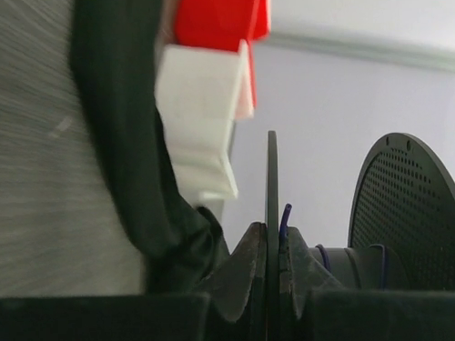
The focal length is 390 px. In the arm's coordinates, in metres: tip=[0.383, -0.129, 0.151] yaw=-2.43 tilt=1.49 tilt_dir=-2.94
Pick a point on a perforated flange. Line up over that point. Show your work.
Perforated flange: pixel (410, 218)
Spot straight below the gripper: (271, 232)
Offset right in the picture ≈ 0.012 m
Offset up in the picture ≈ -0.014 m (measured in the arm's xy plane; from this camera angle, the point appears above the landing spot)
Picture right, in the arm's axes = (cos(yaw), sin(yaw)) = (cos(-2.43), sin(-2.43)) = (-0.757, -0.653)
Picture up, in the arm's axes = (-sin(yaw), cos(yaw)) = (0.653, -0.757)
Move = offset right × picture right + offset up × picture up = 0.012 × (-0.757, -0.653) + (-0.014) × (0.653, -0.757) = (-0.018, 0.003) m
Goal = tip + move = (0.383, -0.129) + (-0.018, 0.003) = (0.365, -0.126) m
Length of the move = √((-0.018)² + 0.003²) = 0.018 m
Lined up already (within 0.02 m)? 0.018 < 0.02, so yes
